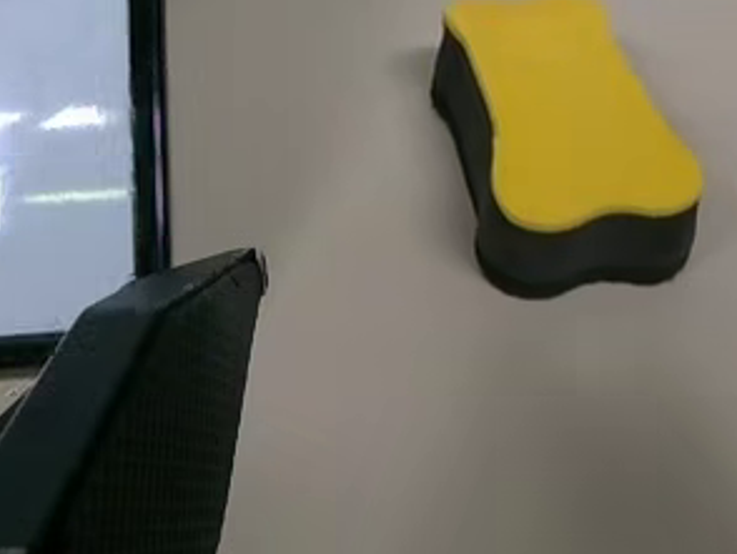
camera range to point 520,307 (inches): 7.0
real distance the eraser at pixel 562,139 to point 33,139 (inches): 3.5
d(point 8,159, point 369,211) (inches): 2.5
point 119,254–point 617,277 distance (inches): 3.4
point 617,277 depth estimate (inches): 7.0
viewer distance to the eraser at pixel 562,139 (inches): 6.7
true distance point 384,194 to point 520,307 (inches): 1.4
